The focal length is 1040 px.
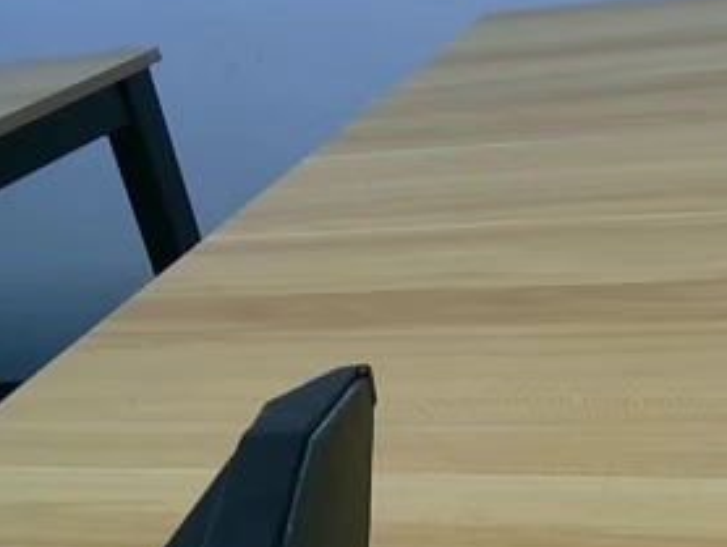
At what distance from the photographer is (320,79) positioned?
4.693 feet

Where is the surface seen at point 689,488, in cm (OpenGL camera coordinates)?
(9.6, -6.4, -29.4)

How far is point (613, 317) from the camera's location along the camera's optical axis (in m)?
0.410

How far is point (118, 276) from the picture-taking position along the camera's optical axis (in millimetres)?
1810

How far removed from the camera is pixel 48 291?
1.906 m

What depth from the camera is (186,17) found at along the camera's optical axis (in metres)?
1.498

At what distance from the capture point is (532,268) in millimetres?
472

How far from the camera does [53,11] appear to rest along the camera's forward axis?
160.4 cm

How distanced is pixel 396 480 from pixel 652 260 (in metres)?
0.182

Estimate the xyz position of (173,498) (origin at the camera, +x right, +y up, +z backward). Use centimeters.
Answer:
(-6.2, -7.6, -36.1)

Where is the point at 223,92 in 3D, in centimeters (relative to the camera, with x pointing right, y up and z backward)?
(-18.6, 24.9, -152.0)

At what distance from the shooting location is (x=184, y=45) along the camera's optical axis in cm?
152.0

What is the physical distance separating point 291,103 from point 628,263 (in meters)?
1.057

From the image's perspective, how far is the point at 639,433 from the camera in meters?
0.328

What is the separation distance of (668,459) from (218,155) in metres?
1.313
